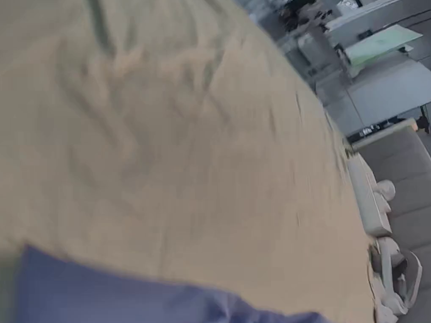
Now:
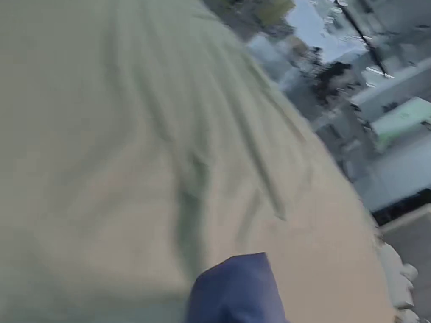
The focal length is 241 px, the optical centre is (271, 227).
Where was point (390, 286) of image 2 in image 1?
[362, 210]
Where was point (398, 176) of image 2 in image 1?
[373, 101]
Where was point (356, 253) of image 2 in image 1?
[308, 153]
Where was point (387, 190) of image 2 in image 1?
[361, 115]
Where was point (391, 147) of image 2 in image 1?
[365, 71]
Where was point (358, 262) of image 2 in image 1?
[312, 164]
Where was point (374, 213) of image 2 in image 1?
[347, 138]
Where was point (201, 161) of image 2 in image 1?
out of view
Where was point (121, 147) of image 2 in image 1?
out of view
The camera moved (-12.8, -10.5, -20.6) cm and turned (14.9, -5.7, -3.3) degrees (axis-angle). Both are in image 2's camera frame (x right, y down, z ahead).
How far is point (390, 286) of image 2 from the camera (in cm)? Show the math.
Match in image 1: (362, 210)
Lens distortion: too large to triangulate
Depth by eye ~ 93.1 cm
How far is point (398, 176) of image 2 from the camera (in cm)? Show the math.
Match in image 1: (373, 101)
Lens distortion: too large to triangulate
Depth by eye ~ 311.1 cm
